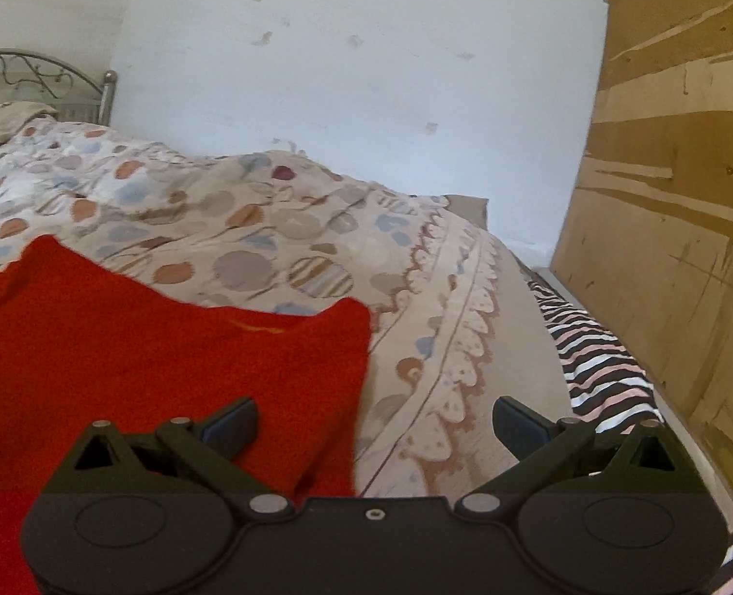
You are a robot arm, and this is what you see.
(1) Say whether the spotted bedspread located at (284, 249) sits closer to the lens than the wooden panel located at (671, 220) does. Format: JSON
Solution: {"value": true}
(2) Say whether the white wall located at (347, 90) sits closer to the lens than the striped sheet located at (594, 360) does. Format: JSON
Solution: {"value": false}
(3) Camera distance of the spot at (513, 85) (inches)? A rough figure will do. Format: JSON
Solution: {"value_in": 45}
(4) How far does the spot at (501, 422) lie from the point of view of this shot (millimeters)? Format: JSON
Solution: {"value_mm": 119}
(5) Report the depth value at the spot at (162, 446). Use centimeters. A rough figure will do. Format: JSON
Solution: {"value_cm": 8}
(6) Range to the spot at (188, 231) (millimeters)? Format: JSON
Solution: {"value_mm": 456}
